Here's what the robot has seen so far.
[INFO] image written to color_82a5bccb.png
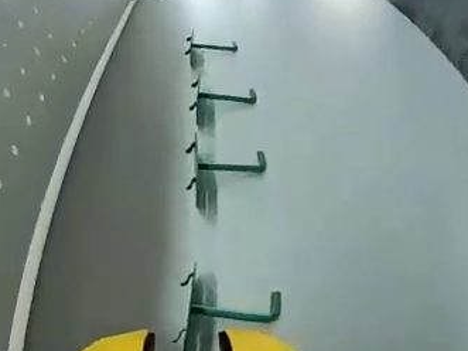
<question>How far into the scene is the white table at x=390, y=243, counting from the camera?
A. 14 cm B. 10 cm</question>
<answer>A</answer>
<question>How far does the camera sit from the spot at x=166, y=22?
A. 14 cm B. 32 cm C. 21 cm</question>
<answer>B</answer>
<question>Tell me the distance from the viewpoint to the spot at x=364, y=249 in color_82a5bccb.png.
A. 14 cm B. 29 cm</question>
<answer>A</answer>
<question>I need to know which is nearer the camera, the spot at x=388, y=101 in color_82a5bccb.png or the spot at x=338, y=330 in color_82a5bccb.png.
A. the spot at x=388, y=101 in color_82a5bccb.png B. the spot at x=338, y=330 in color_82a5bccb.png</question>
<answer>B</answer>
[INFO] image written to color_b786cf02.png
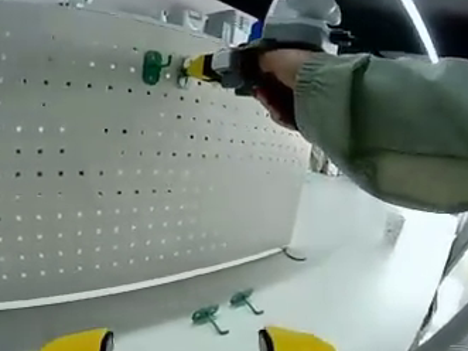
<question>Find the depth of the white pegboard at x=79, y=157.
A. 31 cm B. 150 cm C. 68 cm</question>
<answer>A</answer>
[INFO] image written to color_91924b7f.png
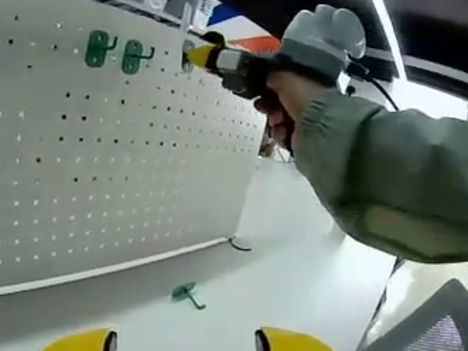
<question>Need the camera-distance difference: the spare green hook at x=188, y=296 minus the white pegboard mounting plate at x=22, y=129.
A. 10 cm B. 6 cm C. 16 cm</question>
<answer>C</answer>
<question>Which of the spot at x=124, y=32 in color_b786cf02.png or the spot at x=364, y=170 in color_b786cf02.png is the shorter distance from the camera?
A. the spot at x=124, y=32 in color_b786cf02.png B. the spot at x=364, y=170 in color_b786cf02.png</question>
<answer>B</answer>
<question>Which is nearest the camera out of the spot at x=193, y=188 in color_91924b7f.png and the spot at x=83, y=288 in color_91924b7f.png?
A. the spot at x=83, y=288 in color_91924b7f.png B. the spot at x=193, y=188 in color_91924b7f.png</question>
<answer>A</answer>
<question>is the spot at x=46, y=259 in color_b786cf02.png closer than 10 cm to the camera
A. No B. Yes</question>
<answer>A</answer>
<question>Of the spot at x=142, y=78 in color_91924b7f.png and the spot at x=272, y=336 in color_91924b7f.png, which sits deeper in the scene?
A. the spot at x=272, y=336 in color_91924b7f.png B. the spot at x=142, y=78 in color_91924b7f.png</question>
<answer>B</answer>
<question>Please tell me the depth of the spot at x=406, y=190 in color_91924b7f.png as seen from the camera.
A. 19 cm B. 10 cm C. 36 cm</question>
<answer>A</answer>
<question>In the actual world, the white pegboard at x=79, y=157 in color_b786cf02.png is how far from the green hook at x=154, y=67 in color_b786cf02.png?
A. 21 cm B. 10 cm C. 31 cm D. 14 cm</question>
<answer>D</answer>
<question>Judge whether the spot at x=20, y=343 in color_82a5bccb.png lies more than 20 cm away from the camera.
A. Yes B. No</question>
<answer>B</answer>
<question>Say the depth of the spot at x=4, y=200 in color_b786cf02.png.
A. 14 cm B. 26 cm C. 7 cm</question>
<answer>B</answer>
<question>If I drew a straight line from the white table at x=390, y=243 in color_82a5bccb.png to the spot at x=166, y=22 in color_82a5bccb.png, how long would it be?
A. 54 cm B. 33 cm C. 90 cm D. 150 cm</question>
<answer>B</answer>
